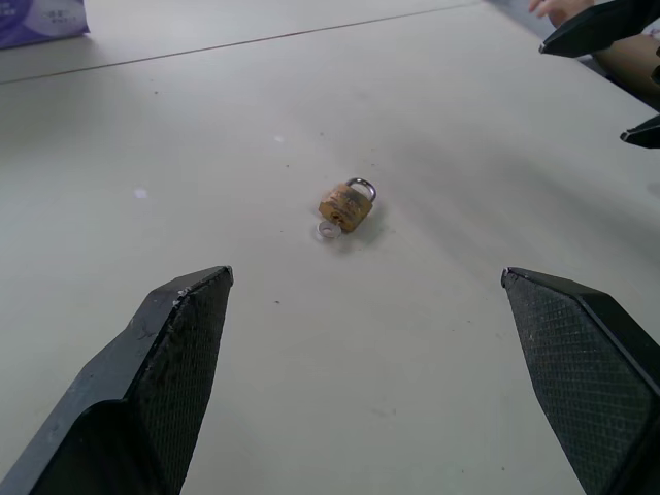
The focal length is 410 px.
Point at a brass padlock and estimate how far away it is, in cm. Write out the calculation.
Pixel: (344, 206)
Opposite edges: (335, 188), (365, 218)
Span in pixels = √((365 − 335)² + (218 − 188)²) = 42 px
True span ≈ 2.3 cm
Depth = focal length × true span ÷ span in pixels = 410 × 2.3 ÷ 42 = 22.5 cm
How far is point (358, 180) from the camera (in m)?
0.248
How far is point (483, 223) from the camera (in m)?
0.267
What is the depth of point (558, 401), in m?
0.077
